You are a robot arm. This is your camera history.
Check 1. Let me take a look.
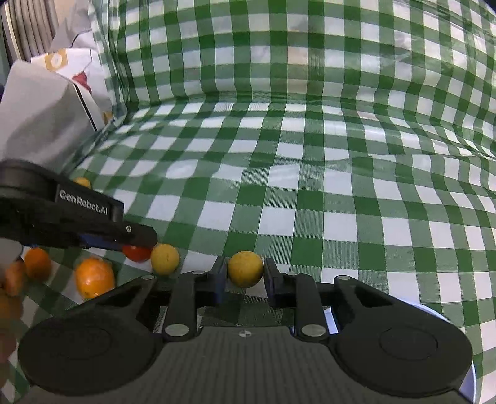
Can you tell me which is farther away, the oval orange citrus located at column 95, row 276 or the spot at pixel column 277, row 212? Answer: The spot at pixel column 277, row 212.
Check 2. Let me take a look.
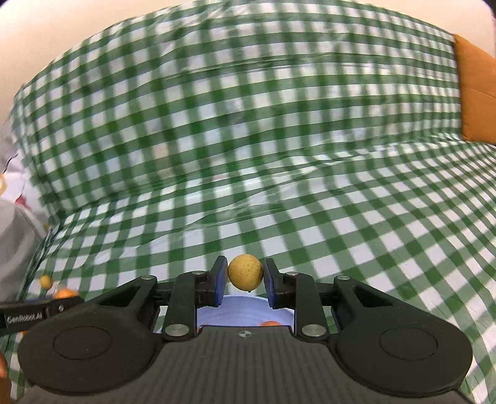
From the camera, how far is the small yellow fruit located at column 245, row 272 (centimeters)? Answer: ~13.0 cm.
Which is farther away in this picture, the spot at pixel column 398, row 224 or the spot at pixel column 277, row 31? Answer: The spot at pixel column 277, row 31.
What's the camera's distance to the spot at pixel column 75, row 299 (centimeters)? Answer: ~17.7 cm.
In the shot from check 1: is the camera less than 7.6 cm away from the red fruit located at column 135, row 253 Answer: No.
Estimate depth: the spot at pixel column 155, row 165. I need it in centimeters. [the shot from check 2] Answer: ~50.3 cm.
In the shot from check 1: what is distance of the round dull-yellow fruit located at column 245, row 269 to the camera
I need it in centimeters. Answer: ~13.3 cm.
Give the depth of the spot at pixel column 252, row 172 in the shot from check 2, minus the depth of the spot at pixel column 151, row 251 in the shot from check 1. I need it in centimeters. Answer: 32.0 cm.
